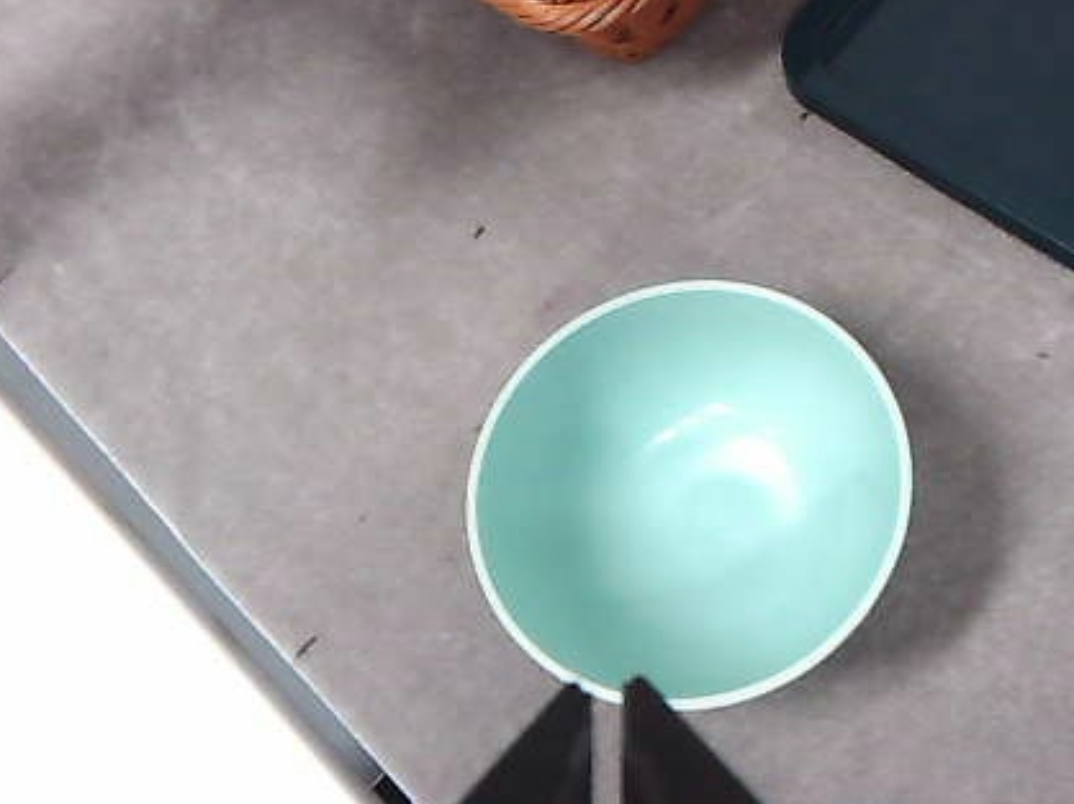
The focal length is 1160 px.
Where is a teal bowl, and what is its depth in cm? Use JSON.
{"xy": [692, 476], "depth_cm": 36.2}
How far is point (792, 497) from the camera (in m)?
0.352
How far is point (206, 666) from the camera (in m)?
0.387
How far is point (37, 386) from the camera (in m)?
0.455
